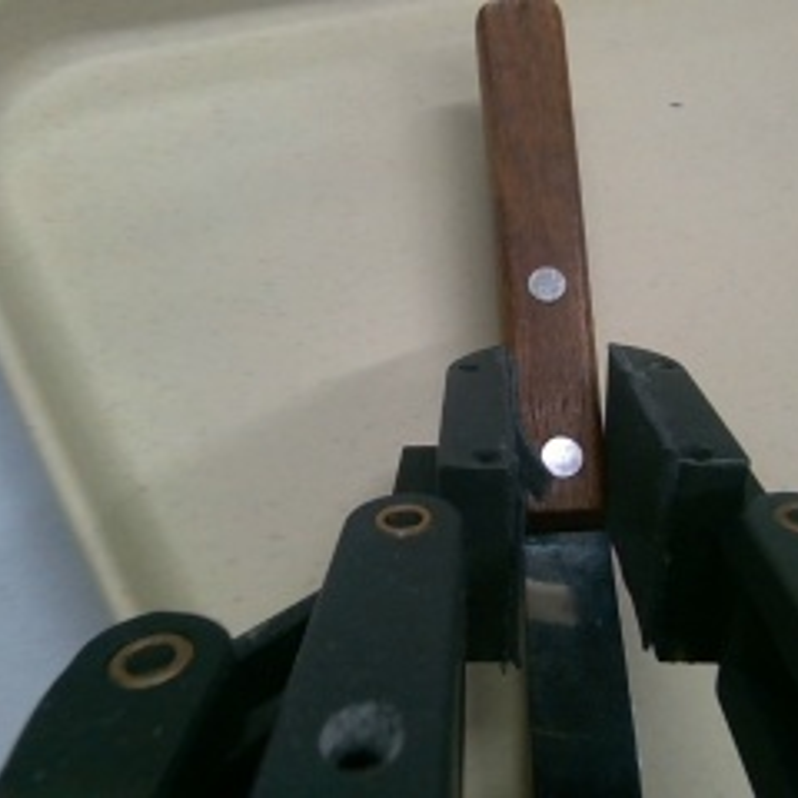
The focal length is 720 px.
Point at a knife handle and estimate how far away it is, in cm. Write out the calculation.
Position in the image: (527, 108)
Opposite edges: (501, 268), (583, 260)
Span in the image = √((583 − 501)² + (268 − 260)²) = 82 px
Actual span ≈ 1.2 cm
Distance from the camera = focal length × actual span ÷ span in the image = 720 × 1.2 ÷ 82 = 10.5 cm
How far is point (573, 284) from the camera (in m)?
0.100
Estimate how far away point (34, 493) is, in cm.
9.8
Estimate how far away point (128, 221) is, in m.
0.118
